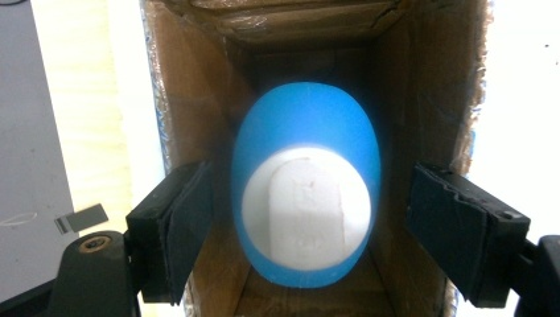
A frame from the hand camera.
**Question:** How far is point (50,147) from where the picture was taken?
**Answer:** 98.0 cm

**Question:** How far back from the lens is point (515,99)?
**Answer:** 24.1 cm

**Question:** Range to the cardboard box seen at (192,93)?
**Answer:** 11.5 cm

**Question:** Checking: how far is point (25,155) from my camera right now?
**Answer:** 99.2 cm

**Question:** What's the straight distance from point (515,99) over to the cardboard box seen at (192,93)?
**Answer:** 26.8 cm

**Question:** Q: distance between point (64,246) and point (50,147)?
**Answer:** 37.4 cm

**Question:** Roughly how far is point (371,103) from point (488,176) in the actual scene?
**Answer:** 14.2 cm

